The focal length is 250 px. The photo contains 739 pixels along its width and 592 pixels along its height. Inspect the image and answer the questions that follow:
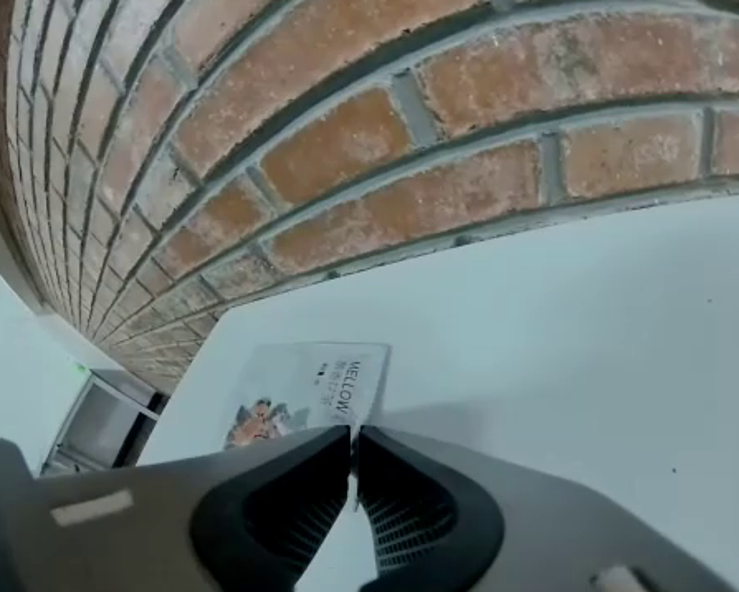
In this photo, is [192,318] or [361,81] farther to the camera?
[192,318]

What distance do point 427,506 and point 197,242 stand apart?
0.295 metres

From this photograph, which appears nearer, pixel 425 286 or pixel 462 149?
pixel 462 149

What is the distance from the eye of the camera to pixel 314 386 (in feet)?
0.474

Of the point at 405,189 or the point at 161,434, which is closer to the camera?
the point at 405,189

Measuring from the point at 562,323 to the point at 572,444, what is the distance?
5.5 centimetres

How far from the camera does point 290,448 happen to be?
75 millimetres

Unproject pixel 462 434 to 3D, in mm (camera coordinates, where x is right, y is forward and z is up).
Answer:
(39, 91, -57)

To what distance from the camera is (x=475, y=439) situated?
8.7 cm

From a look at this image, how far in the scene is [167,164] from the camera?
0.555 feet

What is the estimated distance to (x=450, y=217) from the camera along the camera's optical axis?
0.535ft

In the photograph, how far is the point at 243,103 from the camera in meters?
0.130

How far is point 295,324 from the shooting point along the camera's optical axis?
0.666 feet

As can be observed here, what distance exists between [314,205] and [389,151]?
0.068 metres

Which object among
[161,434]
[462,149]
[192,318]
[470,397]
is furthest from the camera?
[192,318]

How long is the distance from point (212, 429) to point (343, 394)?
0.396 feet

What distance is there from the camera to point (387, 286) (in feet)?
0.590

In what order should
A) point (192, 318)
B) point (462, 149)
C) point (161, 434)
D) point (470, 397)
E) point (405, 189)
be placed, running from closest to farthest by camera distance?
point (470, 397) → point (462, 149) → point (405, 189) → point (161, 434) → point (192, 318)

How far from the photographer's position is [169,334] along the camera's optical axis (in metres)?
0.480

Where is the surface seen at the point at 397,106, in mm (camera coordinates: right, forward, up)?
(16, 121, 106)

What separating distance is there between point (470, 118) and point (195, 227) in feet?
0.835

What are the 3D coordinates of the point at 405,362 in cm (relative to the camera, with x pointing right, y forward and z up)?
(2.0, 12.9, -3.5)

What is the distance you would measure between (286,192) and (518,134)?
0.514 feet
